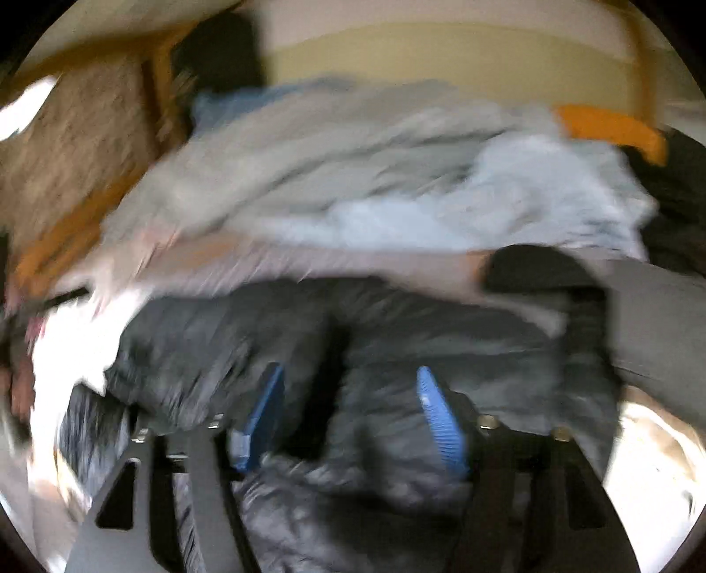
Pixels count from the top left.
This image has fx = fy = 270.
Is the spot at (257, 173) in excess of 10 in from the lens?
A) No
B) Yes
B)

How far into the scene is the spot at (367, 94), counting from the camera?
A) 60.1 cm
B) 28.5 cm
A)

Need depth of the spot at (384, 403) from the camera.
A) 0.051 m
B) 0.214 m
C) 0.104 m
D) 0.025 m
B)

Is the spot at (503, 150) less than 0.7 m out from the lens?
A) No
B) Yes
B)

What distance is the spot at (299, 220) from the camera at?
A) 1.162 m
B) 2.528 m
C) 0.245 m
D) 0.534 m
D)

